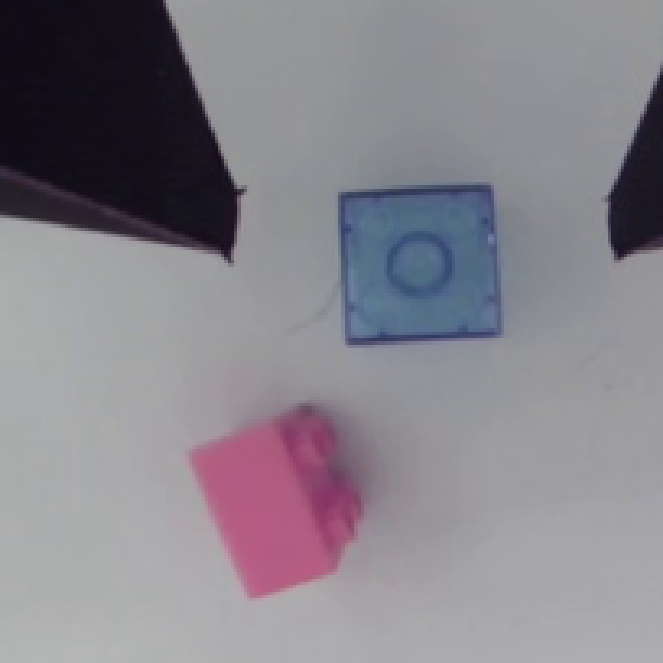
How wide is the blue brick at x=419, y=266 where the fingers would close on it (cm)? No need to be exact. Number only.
3

